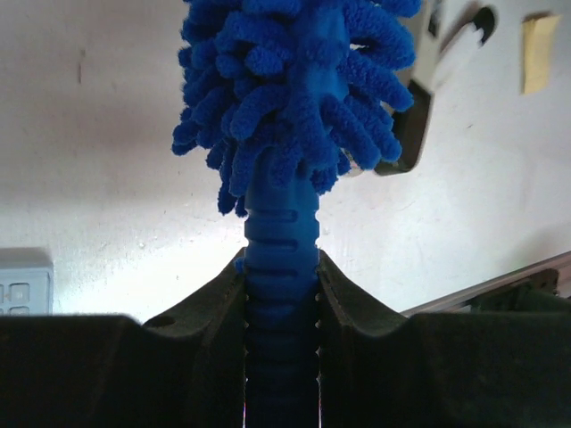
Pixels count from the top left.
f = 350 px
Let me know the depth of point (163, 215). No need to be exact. Around 221 millimetres.
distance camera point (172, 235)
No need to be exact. Around 227 millimetres.
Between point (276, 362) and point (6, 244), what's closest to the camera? Point (276, 362).
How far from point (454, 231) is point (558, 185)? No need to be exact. Around 228 millimetres.
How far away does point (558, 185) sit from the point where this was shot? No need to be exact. Around 481 millimetres.
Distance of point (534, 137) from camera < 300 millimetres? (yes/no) No.
